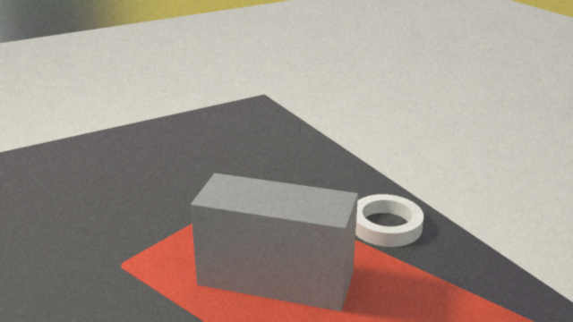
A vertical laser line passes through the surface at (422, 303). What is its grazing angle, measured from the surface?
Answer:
roughly 90 degrees
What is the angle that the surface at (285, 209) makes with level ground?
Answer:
roughly 0 degrees
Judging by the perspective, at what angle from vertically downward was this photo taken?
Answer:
roughly 62 degrees
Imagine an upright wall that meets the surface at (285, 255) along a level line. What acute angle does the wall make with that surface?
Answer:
roughly 0 degrees
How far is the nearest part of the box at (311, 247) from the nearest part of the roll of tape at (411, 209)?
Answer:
roughly 78 mm
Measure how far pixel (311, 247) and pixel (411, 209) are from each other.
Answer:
roughly 264 mm
